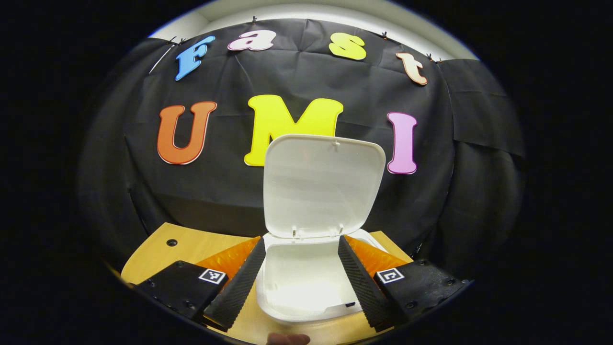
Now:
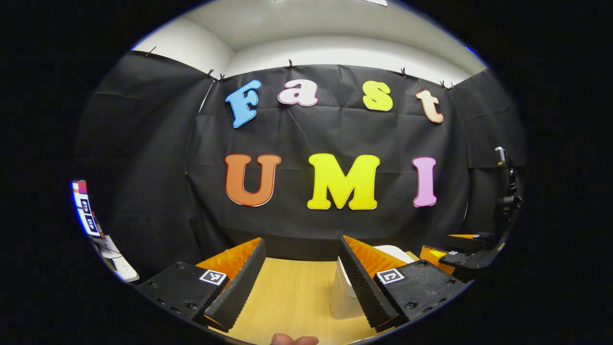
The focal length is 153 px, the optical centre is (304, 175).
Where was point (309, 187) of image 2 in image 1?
[247, 137]
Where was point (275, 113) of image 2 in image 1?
[221, 60]
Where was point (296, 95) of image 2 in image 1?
[248, 42]
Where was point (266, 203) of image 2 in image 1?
[195, 159]
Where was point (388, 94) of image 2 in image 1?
[361, 46]
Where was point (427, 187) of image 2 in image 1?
[405, 149]
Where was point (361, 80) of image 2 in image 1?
[330, 32]
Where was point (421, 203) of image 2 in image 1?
[397, 169]
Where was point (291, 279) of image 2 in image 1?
hidden
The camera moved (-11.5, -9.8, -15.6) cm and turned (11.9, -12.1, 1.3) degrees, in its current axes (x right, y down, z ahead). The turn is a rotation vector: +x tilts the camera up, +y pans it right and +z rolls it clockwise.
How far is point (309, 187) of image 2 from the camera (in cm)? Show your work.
In image 1: (247, 137)
Lens distortion: too large to triangulate
Depth by eye ≈ 69.5 cm
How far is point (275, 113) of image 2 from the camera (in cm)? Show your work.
In image 1: (221, 60)
Lens distortion: too large to triangulate
Depth by eye ≈ 70.3 cm
